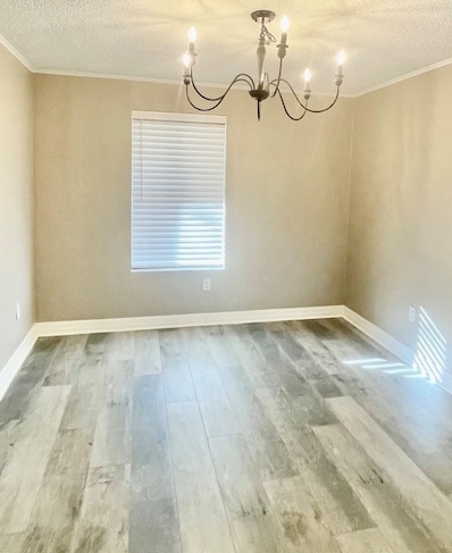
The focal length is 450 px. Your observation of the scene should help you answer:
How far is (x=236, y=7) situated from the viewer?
2.30 m

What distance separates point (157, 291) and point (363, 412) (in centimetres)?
229

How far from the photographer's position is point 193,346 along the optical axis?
396 cm

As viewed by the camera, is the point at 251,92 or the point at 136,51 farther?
the point at 136,51

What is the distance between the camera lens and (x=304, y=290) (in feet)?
15.6

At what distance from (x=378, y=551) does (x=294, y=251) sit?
10.4ft

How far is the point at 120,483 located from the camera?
2.16 m

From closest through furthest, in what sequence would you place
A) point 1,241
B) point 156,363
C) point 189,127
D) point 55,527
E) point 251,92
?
point 55,527
point 251,92
point 1,241
point 156,363
point 189,127

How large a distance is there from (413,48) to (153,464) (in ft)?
9.84

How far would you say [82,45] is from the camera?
120 inches

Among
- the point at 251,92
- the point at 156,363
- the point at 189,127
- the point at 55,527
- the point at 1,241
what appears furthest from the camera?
the point at 189,127

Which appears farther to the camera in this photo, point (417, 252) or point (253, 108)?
point (253, 108)

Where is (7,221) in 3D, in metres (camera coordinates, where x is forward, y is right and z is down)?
(3.14, -1.55, -0.39)

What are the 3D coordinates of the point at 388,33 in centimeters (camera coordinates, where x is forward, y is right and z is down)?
(266, 96, -143)

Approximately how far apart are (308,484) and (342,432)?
21.9 inches

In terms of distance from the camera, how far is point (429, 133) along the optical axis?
3.41 meters

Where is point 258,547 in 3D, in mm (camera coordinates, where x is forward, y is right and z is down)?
(1791, 129, 1093)

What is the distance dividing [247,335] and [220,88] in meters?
2.35

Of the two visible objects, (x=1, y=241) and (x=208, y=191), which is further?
(x=208, y=191)

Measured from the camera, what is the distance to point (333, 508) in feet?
6.64

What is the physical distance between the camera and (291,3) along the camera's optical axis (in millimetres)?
2242

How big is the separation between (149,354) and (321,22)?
8.87 ft

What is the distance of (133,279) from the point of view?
14.2 feet
